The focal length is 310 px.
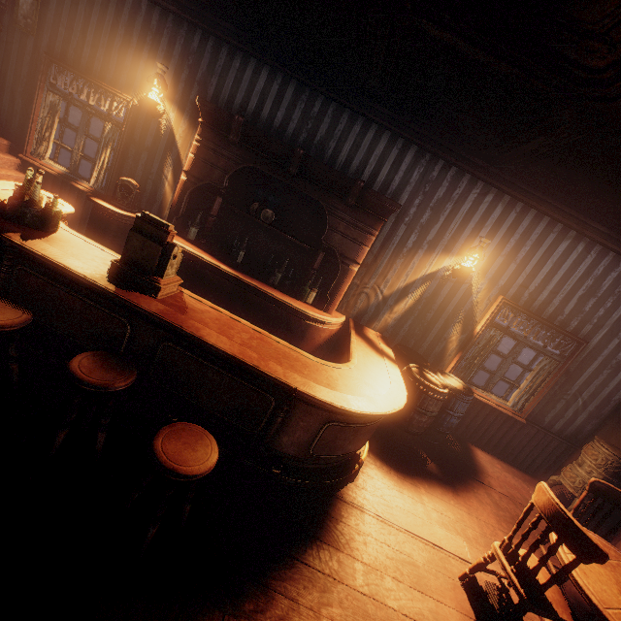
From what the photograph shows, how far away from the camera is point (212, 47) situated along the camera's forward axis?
179 inches

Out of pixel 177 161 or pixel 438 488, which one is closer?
pixel 438 488

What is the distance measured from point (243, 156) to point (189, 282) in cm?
199

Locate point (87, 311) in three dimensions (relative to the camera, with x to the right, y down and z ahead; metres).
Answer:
(-1.87, 0.01, 2.61)

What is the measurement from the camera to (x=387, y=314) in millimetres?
5234

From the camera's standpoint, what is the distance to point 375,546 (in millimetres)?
2715

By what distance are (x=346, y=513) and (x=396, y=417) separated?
5.11 feet

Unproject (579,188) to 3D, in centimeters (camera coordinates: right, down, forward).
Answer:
(328, -149, 379)

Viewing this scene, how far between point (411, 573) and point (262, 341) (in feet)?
7.81

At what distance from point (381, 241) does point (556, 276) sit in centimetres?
272

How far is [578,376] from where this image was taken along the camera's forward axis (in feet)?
16.8

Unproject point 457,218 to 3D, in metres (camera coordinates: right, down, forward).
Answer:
(2.25, -1.40, 4.74)

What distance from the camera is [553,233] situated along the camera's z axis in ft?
15.2

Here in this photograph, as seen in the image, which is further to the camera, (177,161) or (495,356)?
(495,356)

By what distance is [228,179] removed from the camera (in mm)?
4602

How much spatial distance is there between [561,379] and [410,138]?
4601 millimetres

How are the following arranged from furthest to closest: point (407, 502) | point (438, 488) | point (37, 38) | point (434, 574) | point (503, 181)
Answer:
point (37, 38), point (503, 181), point (438, 488), point (407, 502), point (434, 574)

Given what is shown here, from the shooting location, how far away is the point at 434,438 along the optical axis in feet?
15.2

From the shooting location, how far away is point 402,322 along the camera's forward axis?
17.2ft

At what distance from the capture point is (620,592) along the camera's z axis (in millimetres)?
2428

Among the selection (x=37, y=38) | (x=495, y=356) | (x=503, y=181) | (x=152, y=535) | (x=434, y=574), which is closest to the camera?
(x=152, y=535)

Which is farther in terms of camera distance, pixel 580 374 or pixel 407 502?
pixel 580 374

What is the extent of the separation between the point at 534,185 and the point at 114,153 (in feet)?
21.0
